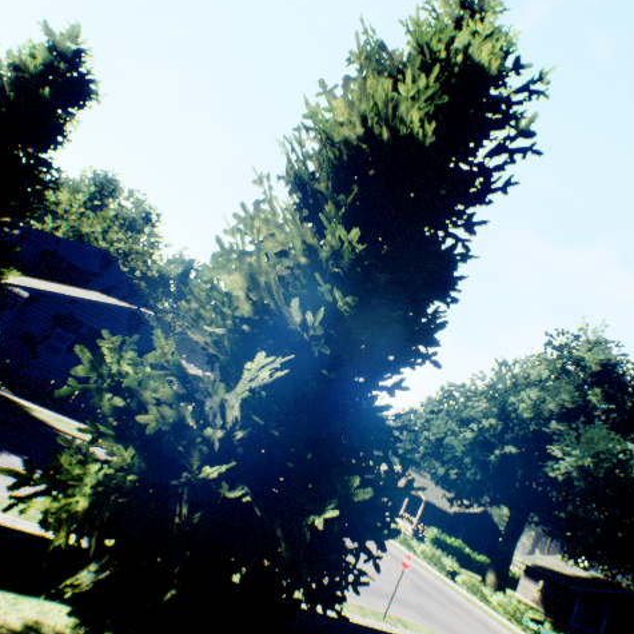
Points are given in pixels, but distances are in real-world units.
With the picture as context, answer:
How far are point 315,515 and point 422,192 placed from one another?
6.53 meters

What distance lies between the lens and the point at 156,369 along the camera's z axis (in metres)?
8.97

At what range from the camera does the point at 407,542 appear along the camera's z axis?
35418mm

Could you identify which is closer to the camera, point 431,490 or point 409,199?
point 409,199

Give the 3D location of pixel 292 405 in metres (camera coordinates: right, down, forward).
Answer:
(-0.43, 1.66, 7.97)

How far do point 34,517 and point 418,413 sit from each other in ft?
120

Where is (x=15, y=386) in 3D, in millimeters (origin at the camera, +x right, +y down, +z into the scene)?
(-15448, 3619, 22711)

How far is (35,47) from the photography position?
2087cm

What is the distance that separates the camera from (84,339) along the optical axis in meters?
26.0

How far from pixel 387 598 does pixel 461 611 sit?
7796 millimetres

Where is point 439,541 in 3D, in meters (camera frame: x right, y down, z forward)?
(12.94, 23.51, 43.06)

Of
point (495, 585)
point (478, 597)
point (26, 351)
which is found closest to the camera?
point (26, 351)

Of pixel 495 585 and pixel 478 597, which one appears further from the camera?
pixel 495 585

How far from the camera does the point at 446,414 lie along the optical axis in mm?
35537

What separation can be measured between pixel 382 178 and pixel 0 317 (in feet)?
80.5

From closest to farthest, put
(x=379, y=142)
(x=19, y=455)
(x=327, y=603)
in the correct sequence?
(x=327, y=603) → (x=379, y=142) → (x=19, y=455)

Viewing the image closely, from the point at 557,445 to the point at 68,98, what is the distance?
3747 centimetres

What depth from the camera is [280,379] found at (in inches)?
328

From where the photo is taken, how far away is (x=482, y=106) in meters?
9.46

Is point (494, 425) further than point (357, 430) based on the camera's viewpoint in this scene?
Yes

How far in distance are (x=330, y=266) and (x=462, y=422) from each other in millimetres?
29707

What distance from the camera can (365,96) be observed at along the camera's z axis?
8.51 meters

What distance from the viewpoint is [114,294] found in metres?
36.5
